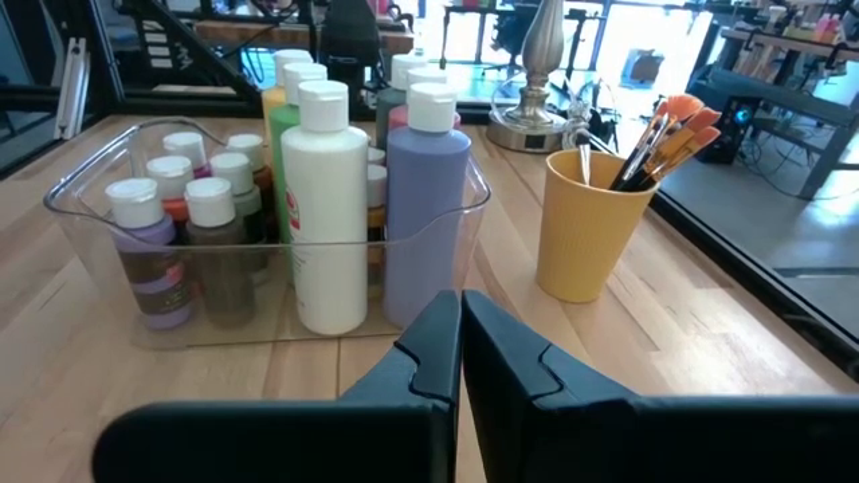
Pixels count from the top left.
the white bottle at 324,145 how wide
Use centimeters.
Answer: 4.4 centimeters
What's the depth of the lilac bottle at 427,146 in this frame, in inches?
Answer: 9.6 inches
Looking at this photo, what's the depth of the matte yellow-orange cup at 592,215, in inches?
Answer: 11.9 inches
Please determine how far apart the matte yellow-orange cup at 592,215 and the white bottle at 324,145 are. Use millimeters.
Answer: 187 millimeters
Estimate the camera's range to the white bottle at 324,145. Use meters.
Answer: 0.229 meters
